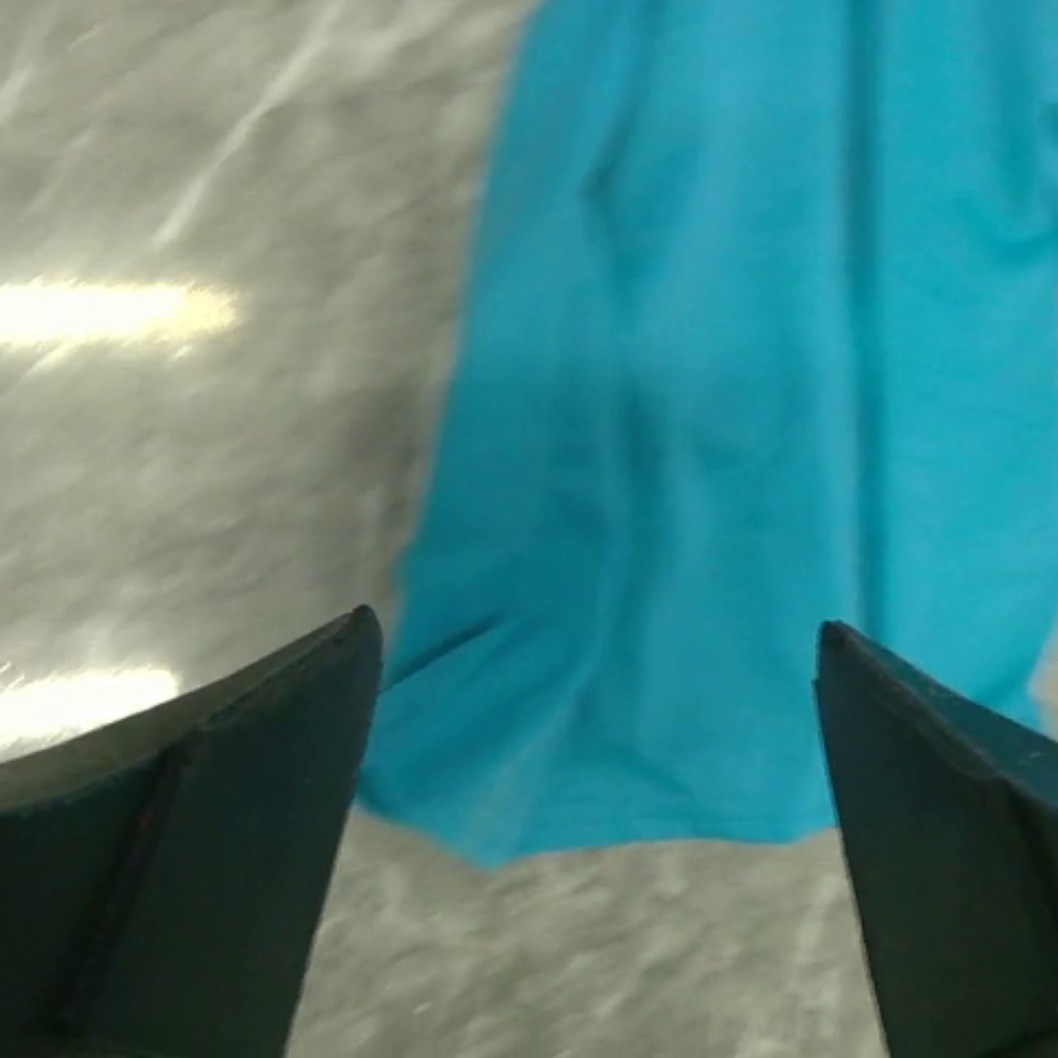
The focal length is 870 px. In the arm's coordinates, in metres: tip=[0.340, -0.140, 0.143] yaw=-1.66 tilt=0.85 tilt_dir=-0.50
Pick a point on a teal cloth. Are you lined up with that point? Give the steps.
Teal cloth: at (757, 402)
Spot straight below the gripper: (445, 549)
Offset right in the image ≈ 0.101 m
Offset up in the image ≈ 0.045 m
Image right, in the arm's axes = (cos(yaw), sin(yaw)) = (cos(-1.66), sin(-1.66)) = (-0.089, -0.996)
Image up, in the arm's axes = (-sin(yaw), cos(yaw)) = (0.996, -0.089)
Move = offset right · image right + offset up · image up = 0.101 · (-0.089, -0.996) + 0.045 · (0.996, -0.089) = (0.036, -0.105) m
Goal = tip + move = (0.340, -0.140) + (0.036, -0.105) = (0.376, -0.245) m
Distance to move = √(0.036² + (-0.105)²) = 0.111 m
Lined up (within 0.02 m)? 0.111 ≥ 0.02, so no
